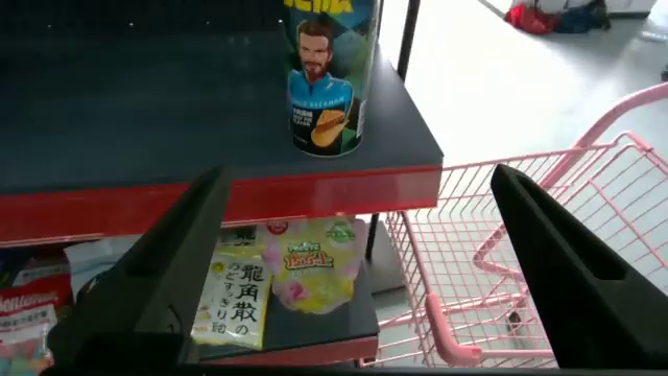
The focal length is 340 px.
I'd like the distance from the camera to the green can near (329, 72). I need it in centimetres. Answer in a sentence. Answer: In camera coordinates, the green can near (329, 72) has a depth of 24.1 cm.
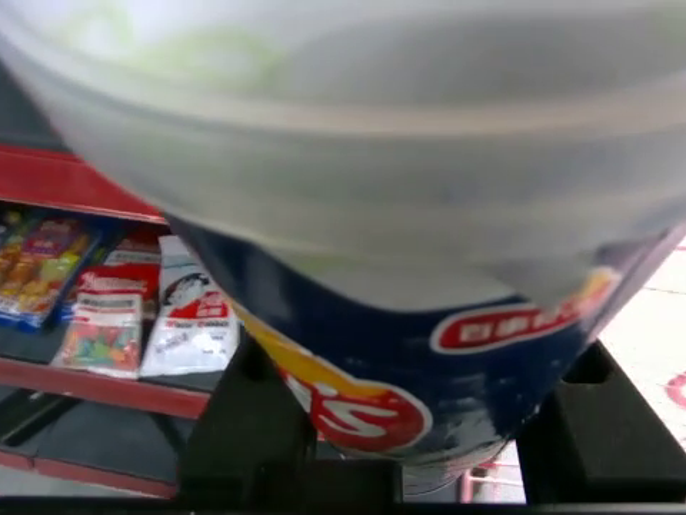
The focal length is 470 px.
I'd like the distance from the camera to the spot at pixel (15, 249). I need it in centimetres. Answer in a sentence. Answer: In camera coordinates, the spot at pixel (15, 249) has a depth of 79.7 cm.
